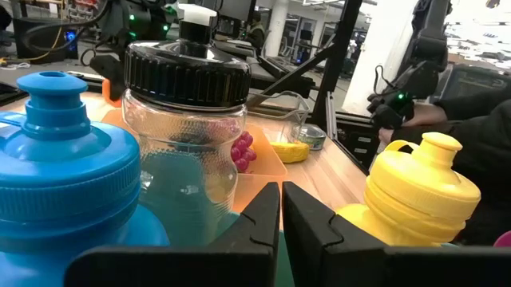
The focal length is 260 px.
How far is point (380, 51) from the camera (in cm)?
408.7
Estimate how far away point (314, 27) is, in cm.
426.9
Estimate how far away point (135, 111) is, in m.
0.131
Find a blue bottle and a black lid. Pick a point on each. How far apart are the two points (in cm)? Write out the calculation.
Blue bottle: pixel (72, 211), depth ≈ 7.7 cm
Black lid: pixel (181, 72), depth ≈ 11.8 cm
Difference in the image plane ≈ 5.7 cm
Depth difference = 11.8 - 7.7 = 4.1 cm
Distance = sqrt(difference in the image plane^2 + depth difference^2) = sqrt(5.7^2 + 4.1^2) = 7.0 cm
